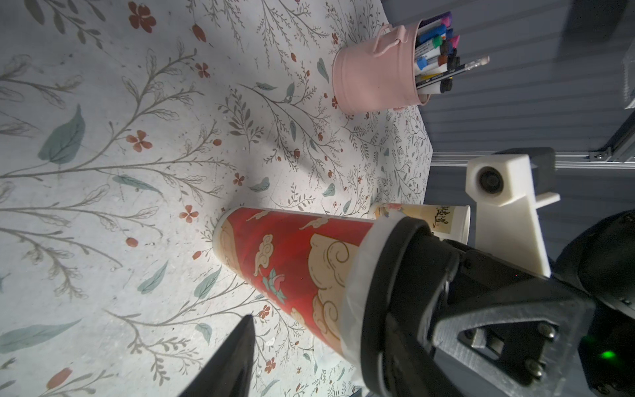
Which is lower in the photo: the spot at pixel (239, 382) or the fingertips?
The spot at pixel (239, 382).
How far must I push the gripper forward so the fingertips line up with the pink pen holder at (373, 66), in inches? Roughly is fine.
10 inches.
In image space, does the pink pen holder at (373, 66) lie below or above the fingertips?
Above.
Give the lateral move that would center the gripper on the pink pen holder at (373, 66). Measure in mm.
73 millimetres right.
